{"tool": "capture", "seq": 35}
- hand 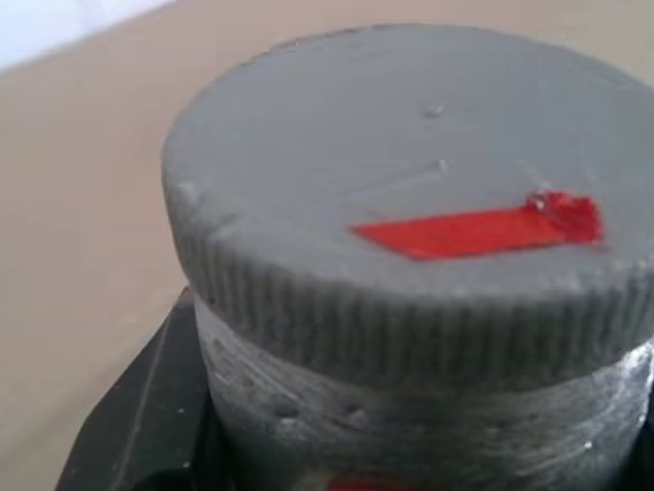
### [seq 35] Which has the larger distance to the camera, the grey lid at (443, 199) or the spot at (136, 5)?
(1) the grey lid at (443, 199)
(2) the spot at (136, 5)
2

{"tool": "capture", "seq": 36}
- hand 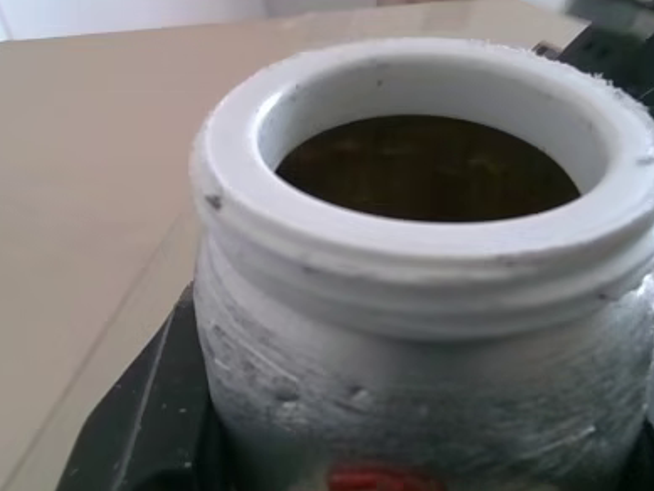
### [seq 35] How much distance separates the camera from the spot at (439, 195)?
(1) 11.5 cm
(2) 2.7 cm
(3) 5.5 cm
3

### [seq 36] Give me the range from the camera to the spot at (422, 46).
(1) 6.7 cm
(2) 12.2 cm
1

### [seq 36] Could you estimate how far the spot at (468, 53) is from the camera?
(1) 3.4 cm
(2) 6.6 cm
2

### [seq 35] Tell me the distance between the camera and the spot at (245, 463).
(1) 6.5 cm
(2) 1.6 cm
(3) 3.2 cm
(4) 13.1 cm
1

